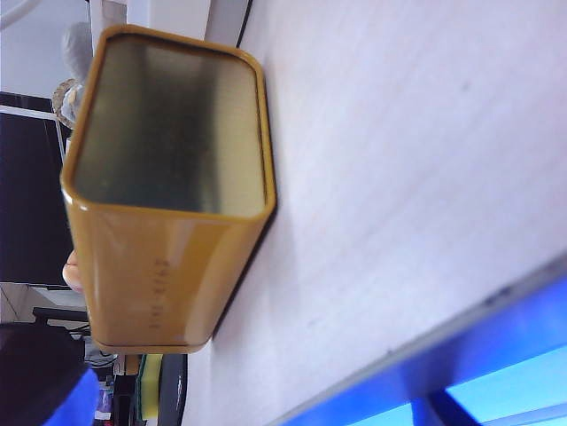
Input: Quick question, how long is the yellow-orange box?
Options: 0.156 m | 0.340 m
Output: 0.156 m
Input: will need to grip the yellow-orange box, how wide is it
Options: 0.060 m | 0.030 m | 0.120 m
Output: 0.060 m
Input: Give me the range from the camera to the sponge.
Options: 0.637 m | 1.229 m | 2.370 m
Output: 0.637 m
